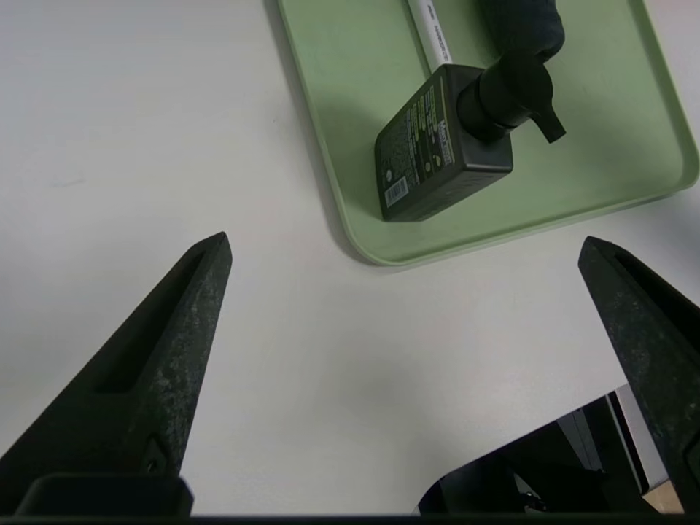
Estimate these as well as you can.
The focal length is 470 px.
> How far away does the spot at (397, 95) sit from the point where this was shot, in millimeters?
352 mm
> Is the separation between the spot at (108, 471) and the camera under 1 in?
no
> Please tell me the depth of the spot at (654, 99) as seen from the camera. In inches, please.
17.8 in
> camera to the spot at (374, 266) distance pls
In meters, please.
0.321 m
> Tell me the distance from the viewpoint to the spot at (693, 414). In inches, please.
3.1 in
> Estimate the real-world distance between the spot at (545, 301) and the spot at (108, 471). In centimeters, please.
35.3 cm
